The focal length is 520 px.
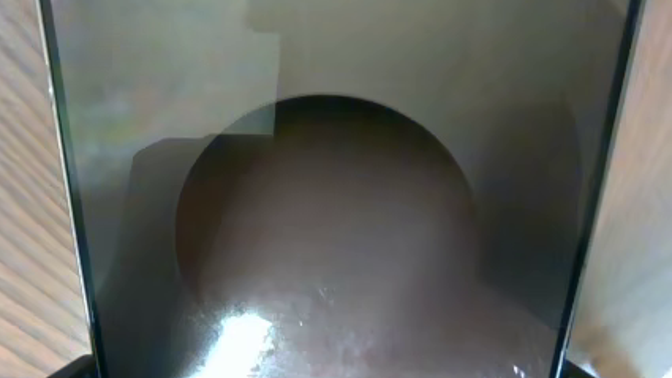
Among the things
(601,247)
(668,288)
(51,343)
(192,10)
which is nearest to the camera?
(192,10)

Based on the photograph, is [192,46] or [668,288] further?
[668,288]

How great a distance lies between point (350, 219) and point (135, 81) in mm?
37

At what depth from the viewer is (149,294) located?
0.266 feet

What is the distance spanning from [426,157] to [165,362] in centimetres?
5.4

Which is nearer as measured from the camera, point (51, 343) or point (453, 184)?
point (453, 184)

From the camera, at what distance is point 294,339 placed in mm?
83

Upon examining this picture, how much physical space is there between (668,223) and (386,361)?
304 millimetres

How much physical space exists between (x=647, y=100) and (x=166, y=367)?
0.207 metres

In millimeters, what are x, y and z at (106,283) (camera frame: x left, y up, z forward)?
(37, -15, 80)

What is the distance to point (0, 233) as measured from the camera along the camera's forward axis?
14.3 cm

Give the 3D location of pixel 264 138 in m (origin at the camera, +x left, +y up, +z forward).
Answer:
(0.011, 0.007, 0.076)

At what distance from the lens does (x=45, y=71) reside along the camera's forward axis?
0.115 m

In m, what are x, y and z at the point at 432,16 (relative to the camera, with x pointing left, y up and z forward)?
(-0.013, 0.024, 0.072)

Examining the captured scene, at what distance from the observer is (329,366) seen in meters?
0.085

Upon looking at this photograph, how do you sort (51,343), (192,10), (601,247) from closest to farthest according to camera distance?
1. (192,10)
2. (51,343)
3. (601,247)

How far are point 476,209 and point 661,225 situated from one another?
29.6 centimetres

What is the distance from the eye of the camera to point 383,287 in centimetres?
8.2

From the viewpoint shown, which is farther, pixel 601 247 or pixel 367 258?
pixel 601 247

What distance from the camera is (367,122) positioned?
0.077 meters

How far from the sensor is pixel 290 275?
3.18 inches

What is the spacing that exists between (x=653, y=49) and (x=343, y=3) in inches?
6.34

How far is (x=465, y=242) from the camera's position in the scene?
8.1 cm
